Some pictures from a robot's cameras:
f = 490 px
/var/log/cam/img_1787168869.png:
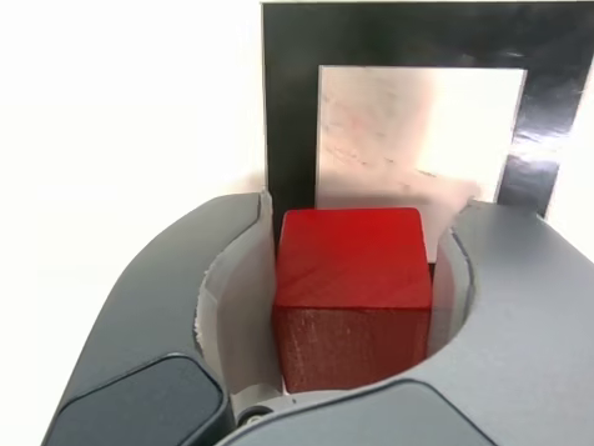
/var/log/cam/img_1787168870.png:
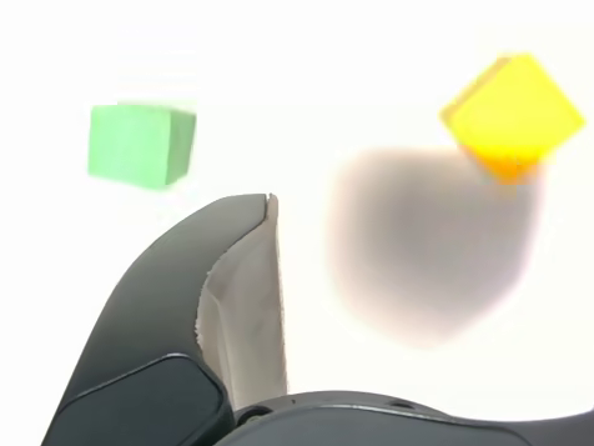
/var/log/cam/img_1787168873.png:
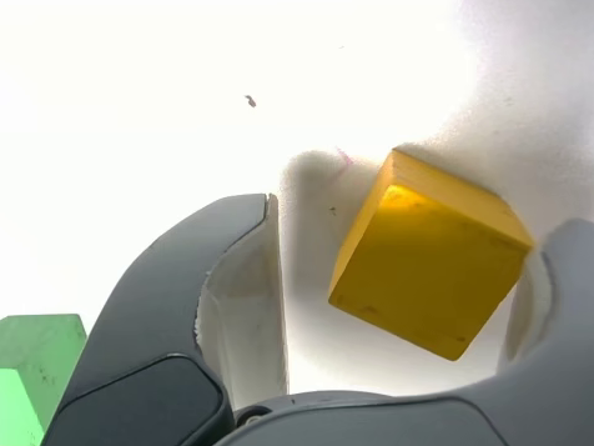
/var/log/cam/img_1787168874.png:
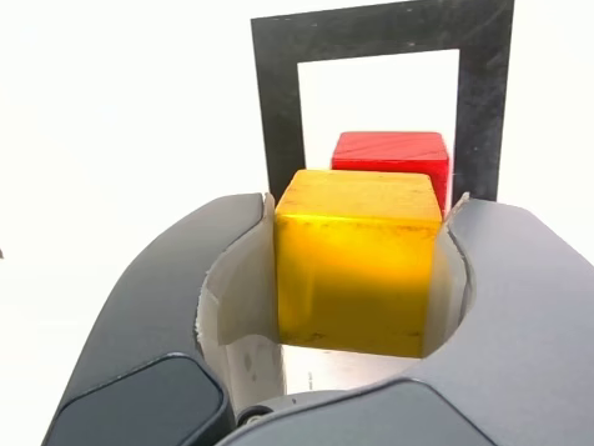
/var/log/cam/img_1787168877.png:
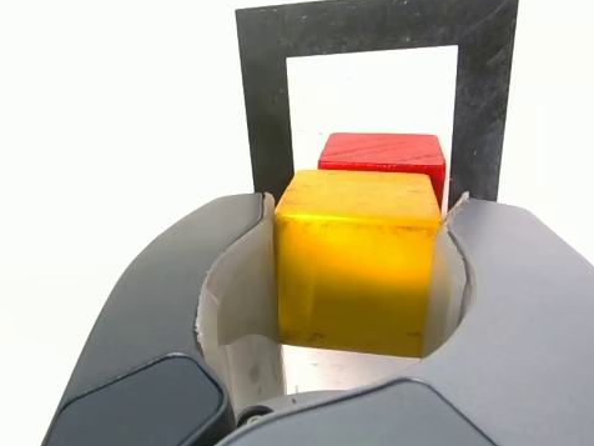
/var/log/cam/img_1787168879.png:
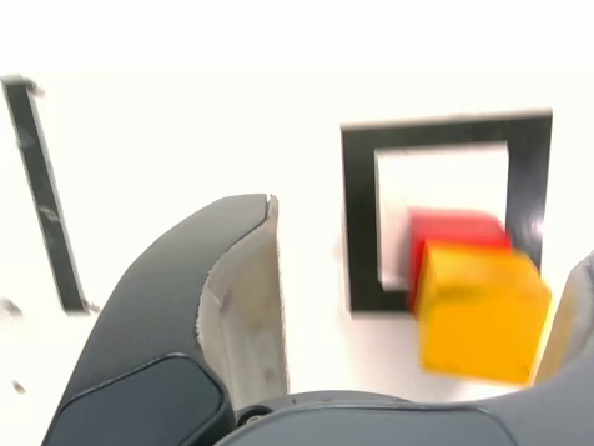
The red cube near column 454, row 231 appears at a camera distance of 0.225 meters.
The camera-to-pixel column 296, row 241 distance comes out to 0.269 meters.
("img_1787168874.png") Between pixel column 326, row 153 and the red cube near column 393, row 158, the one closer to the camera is the red cube near column 393, row 158.
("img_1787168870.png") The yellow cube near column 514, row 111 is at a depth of 0.218 meters.
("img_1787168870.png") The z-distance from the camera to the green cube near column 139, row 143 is 0.222 meters.
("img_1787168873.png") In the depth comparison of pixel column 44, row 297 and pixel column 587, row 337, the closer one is pixel column 587, row 337.
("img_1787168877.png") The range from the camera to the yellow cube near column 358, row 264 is 0.111 meters.
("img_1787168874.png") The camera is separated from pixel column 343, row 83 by 0.199 meters.
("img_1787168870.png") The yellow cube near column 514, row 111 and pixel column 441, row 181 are 0.048 meters apart.
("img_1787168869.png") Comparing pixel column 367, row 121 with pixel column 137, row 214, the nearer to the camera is pixel column 367, row 121.
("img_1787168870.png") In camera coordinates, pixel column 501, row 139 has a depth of 0.223 meters.
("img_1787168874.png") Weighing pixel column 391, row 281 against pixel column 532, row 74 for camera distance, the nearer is pixel column 391, row 281.
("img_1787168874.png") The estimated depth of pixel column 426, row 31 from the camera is 0.187 meters.
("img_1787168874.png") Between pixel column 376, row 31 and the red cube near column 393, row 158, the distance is 0.055 meters.
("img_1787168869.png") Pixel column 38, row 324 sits 0.225 meters from the camera.
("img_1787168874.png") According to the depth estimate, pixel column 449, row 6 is 0.182 meters from the camera.
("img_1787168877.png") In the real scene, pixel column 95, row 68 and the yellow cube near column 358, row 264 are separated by 0.151 meters, point to point.
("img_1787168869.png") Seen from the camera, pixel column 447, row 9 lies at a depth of 0.144 meters.
